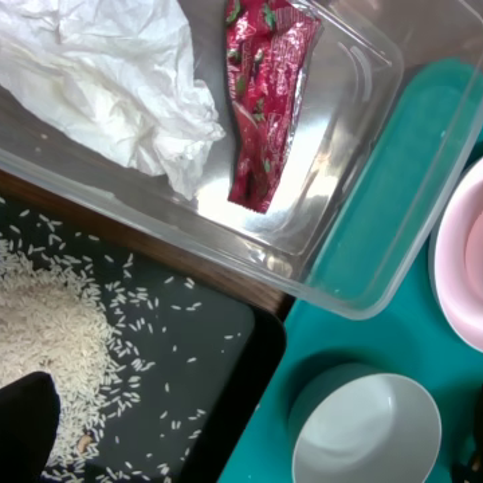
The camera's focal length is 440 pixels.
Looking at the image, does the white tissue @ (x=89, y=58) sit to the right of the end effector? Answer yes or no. No
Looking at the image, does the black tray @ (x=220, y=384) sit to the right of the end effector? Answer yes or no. No
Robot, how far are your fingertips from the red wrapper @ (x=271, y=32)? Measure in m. Estimated at 0.225 m.
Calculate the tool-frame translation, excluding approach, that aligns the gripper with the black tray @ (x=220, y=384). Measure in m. Move the gripper 0.036 m left and 0.165 m down.
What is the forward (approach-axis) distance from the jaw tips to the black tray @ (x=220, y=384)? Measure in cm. 17.4 cm along the approach axis.
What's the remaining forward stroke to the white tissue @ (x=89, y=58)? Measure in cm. Approximately 18.2 cm.
